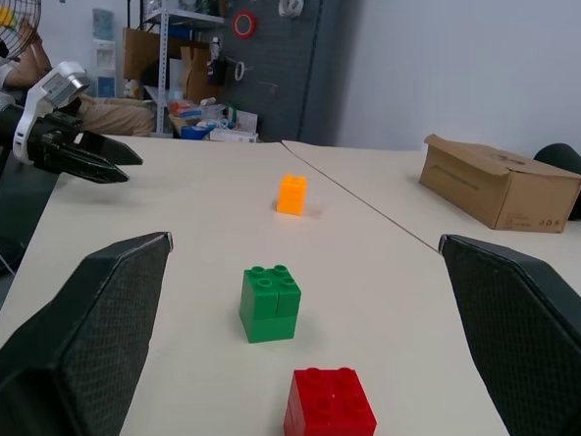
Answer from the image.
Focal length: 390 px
Tell me how far it is between the spot at (317, 434) and the spot at (573, 319).
A. 0.076 m
B. 0.124 m
Answer: B.
Tell me how far it is between the spot at (546, 356) and the spot at (293, 376).
A. 0.087 m
B. 0.131 m
C. 0.196 m
Answer: B.
Tell me how far it is between the spot at (543, 200) and the spot at (92, 360).
A. 0.597 m
B. 1.279 m
C. 0.130 m
D. 0.279 m
Answer: A.
Say the depth of the spot at (546, 356).
A. 0.534 m
B. 0.129 m
C. 0.063 m
D. 0.263 m
Answer: C.
How far is the spot at (543, 200) from me, looking through this camera?
A. 0.524 m
B. 0.249 m
C. 0.118 m
Answer: A.
Estimate the distance from the camera to the spot at (573, 319).
A. 0.029 m
B. 0.042 m
C. 0.020 m
D. 0.061 m
Answer: D.
